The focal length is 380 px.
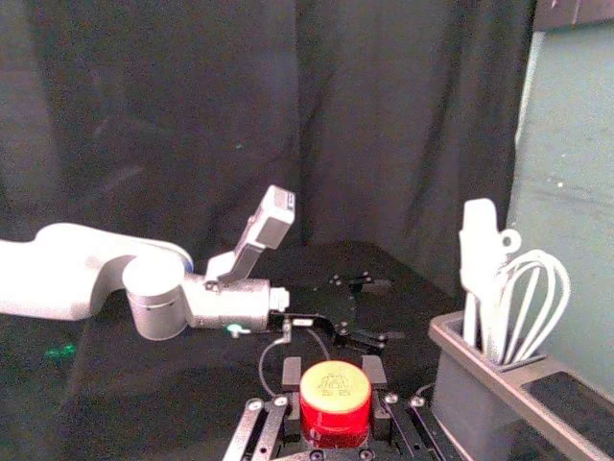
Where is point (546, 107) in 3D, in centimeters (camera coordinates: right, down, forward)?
(49.5, -25.6, 77.1)

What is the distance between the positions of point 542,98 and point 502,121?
0.274 ft

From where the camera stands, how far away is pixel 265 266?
777 mm

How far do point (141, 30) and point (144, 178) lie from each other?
0.844 ft

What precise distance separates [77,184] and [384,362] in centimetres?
62.7

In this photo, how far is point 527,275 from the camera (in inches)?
33.92

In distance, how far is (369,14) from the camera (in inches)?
28.67

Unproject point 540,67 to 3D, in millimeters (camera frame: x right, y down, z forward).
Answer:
(483, -338, 771)

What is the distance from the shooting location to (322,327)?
42.4 centimetres

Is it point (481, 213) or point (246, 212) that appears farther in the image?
point (246, 212)

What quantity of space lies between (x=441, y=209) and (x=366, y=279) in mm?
523

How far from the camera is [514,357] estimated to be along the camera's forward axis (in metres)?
0.28

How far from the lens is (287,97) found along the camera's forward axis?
2.410 feet

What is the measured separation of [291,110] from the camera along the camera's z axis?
2.454 ft

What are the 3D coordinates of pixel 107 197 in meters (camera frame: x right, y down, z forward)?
(-0.383, -0.066, 0.725)

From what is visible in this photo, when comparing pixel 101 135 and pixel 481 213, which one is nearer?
pixel 481 213

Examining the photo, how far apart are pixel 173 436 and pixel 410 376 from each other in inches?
11.48

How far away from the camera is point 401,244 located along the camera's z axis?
938 millimetres

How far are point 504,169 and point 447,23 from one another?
332 millimetres

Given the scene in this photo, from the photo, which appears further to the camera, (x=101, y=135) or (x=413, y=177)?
(x=413, y=177)

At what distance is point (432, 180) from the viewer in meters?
0.88

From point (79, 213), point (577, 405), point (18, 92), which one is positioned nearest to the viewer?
point (577, 405)

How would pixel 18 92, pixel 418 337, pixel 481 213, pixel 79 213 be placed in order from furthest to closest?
pixel 79 213 → pixel 18 92 → pixel 418 337 → pixel 481 213
